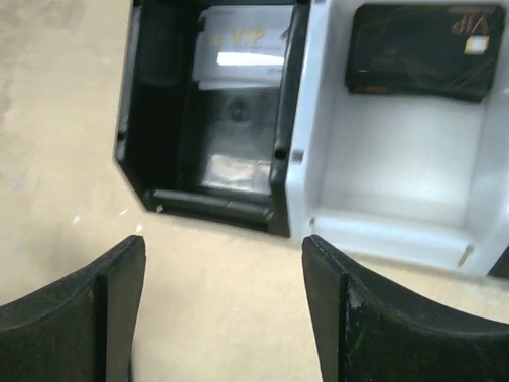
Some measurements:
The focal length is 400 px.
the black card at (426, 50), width 0.057 m.
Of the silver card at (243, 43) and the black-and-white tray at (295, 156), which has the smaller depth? The black-and-white tray.
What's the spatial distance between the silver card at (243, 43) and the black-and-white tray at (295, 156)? 0.135 m.
